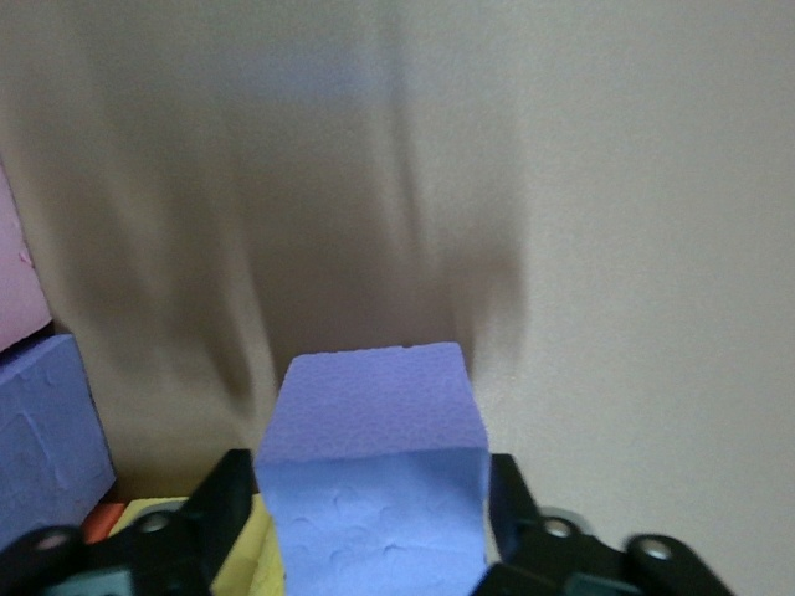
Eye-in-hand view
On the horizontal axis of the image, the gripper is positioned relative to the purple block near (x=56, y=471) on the right.
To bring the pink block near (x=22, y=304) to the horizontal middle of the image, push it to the right.
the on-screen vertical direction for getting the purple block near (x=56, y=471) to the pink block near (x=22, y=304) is up
